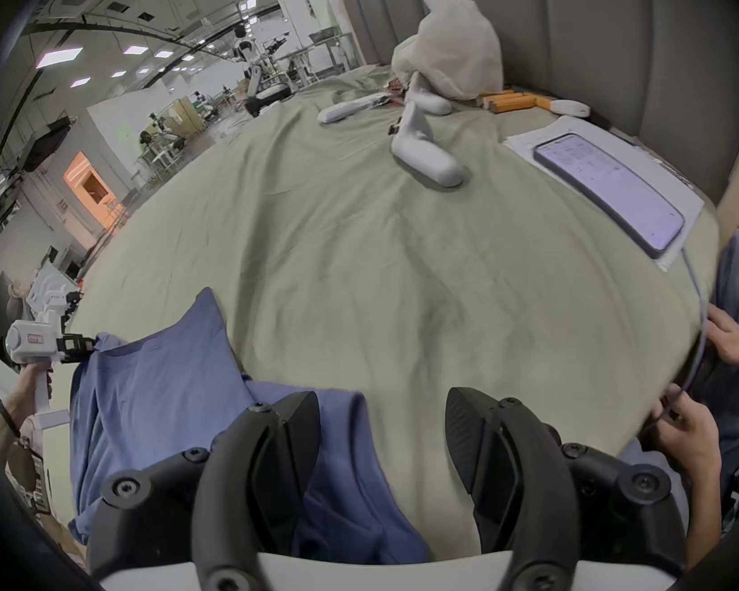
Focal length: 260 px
The distance between the lens and the spot at column 449, row 491 is 10 centimeters.
Measured from the camera, the closer of the spot at column 371, row 247 and the spot at column 500, row 271 is the spot at column 500, row 271.
The z-distance from the camera to the spot at column 442, row 106 is 29 centimeters.
The distance from the camera to the spot at column 180, row 397 is 17 centimeters.
The depth of the spot at column 504, row 252 is 16 centimeters.
